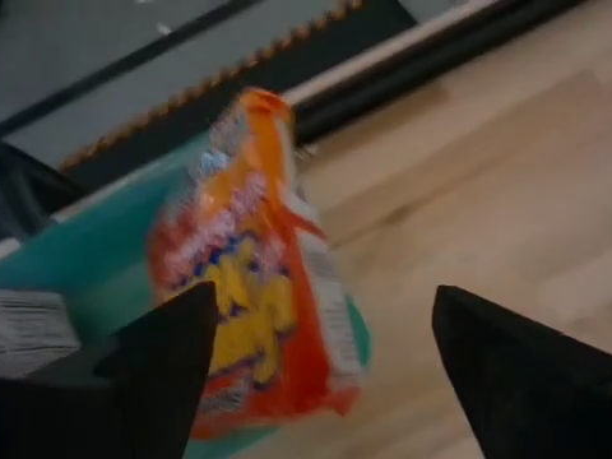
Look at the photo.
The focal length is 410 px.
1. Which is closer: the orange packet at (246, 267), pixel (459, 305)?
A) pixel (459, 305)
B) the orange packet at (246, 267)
A
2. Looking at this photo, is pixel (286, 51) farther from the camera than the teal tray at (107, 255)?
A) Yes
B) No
A
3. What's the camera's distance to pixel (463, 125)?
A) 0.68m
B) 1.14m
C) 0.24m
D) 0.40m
C
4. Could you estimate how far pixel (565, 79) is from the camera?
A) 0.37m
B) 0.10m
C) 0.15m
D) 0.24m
D
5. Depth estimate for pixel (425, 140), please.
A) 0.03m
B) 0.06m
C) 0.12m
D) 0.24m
D
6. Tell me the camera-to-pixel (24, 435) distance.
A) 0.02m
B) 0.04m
B
